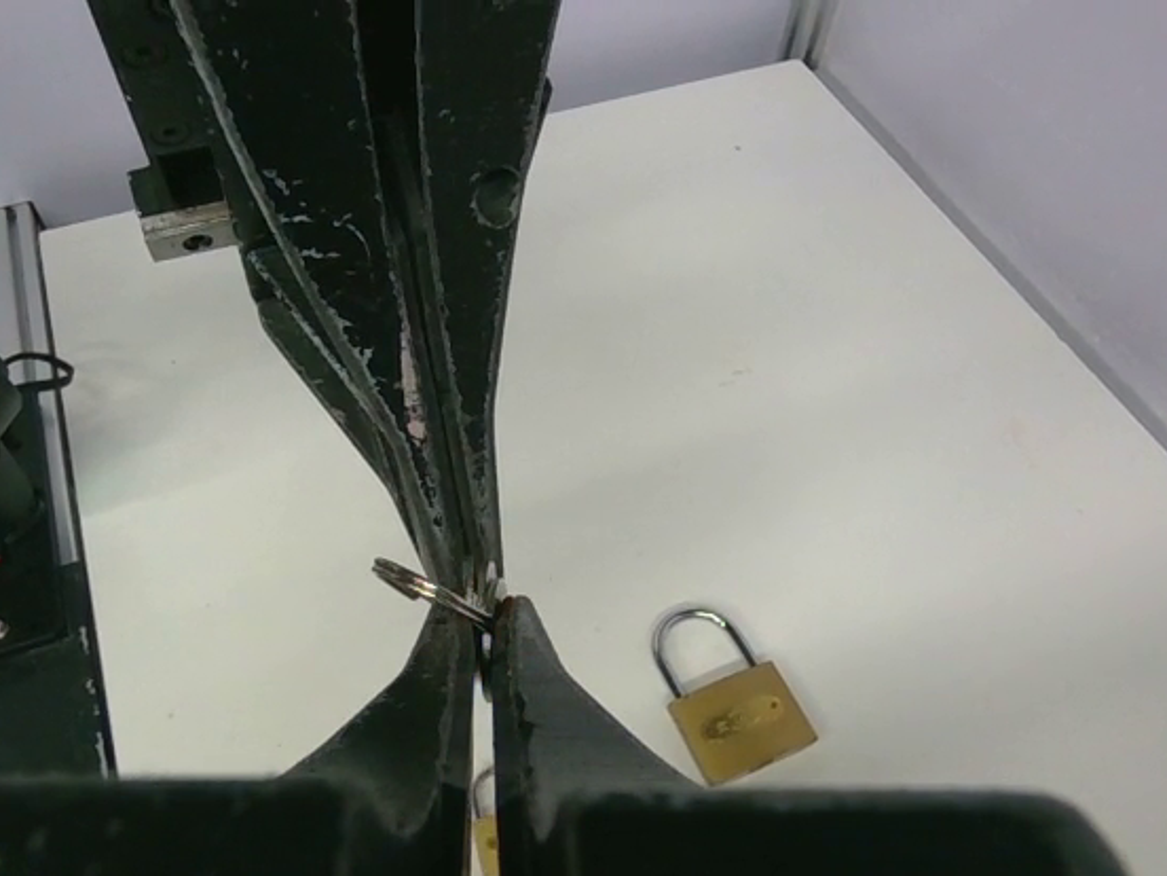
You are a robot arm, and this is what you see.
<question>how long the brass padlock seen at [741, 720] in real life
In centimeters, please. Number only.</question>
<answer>10.2</answer>
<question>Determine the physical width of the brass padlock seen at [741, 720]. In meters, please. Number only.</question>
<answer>0.065</answer>
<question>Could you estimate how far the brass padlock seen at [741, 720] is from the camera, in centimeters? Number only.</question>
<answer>50.1</answer>
